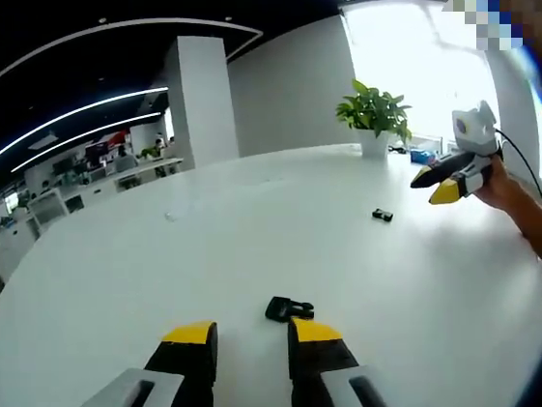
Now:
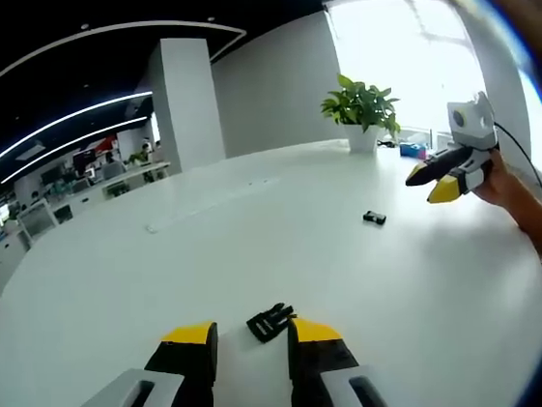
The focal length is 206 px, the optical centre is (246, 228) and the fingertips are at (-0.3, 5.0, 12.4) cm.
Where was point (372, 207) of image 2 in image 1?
[380, 206]
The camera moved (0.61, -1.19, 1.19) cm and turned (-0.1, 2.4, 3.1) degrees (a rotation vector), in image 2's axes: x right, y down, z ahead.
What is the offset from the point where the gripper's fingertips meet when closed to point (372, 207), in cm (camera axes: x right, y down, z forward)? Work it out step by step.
Same point in image 1: (380, 206)
Lens distortion: too large to triangulate
Depth by eye ≈ 26.9 cm
Right of the camera ≈ 19.1 cm
Down from the camera ≈ -3.2 cm
From the fingertips = (right, down, depth) - fingertips = (19.1, -3.2, 26.9) - (-0.3, 5.0, 12.4) = (19.4, -8.2, 14.5) cm
Is that point where the fingertips would close? no
